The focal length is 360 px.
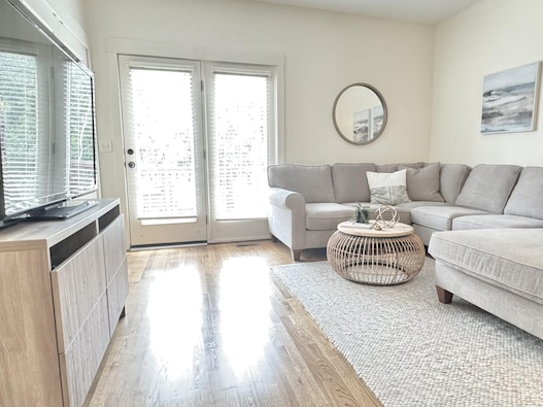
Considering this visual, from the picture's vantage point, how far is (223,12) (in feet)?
12.5

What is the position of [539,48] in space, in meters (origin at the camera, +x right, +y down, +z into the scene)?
(2.39, -1.38, 3.14)

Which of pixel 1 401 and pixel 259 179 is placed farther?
pixel 259 179

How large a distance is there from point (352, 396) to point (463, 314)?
103 centimetres

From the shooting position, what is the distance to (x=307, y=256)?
11.5 feet

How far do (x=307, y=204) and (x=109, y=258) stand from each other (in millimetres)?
2188

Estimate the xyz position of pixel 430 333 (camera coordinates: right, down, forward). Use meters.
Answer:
(0.84, 0.69, 1.86)

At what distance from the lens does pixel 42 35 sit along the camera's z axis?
1473mm

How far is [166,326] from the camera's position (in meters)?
2.10

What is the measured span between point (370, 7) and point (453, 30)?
1.06m

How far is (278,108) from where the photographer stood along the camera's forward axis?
4.04m

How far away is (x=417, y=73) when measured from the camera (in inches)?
176

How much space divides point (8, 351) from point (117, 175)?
2798 millimetres

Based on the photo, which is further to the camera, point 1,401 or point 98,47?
point 98,47

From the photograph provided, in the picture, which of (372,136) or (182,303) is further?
(372,136)

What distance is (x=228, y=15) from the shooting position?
3.82 metres

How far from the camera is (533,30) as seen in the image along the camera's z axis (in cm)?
319

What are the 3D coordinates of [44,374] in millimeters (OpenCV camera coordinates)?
(-675, 512, 1116)

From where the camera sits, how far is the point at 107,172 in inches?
145

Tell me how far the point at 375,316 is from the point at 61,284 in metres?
1.60

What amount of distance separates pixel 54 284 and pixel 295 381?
998 millimetres

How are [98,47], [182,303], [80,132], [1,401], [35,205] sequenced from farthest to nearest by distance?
[98,47] > [182,303] > [80,132] > [35,205] > [1,401]

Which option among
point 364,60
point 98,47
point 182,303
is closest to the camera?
point 182,303
